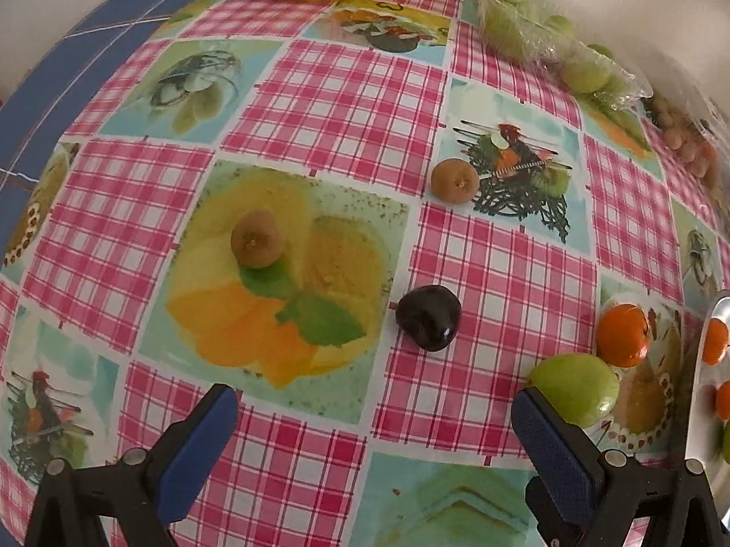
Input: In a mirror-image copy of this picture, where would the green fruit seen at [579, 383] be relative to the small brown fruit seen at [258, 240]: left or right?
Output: left
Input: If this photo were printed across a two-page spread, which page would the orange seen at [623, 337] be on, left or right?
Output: right
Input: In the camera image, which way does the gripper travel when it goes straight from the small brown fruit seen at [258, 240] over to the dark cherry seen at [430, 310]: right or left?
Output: right
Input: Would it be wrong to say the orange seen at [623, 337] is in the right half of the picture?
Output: no
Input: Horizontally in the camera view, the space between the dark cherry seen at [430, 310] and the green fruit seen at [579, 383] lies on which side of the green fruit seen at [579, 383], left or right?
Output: left
